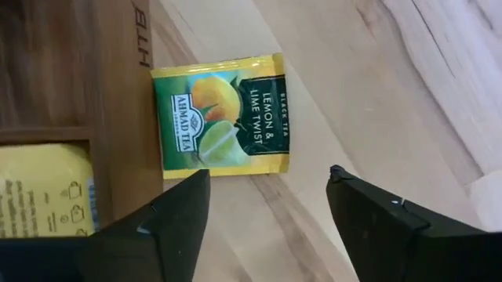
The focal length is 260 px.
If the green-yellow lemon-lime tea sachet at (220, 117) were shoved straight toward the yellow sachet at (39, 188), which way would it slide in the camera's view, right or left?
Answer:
Left
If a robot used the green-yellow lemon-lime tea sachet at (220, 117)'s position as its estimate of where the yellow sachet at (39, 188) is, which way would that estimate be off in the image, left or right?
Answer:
Right
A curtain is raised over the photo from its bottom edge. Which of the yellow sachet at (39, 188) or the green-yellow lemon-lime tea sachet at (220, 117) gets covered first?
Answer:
The yellow sachet
